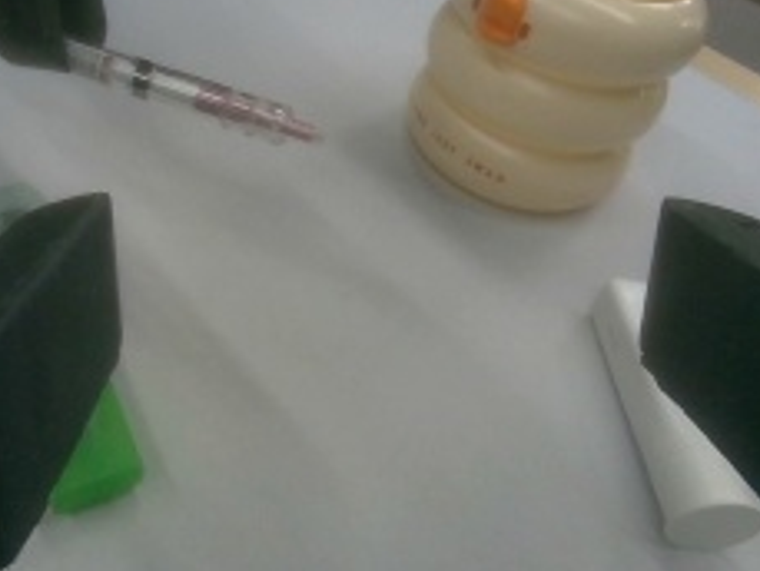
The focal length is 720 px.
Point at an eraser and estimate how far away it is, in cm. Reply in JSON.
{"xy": [711, 509], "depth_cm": 19.5}
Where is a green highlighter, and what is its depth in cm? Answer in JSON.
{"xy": [101, 476], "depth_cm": 18.0}
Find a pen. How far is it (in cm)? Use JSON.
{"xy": [240, 111], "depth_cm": 21.6}
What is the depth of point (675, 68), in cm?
26.7
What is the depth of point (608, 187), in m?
0.31
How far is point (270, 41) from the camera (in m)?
0.38
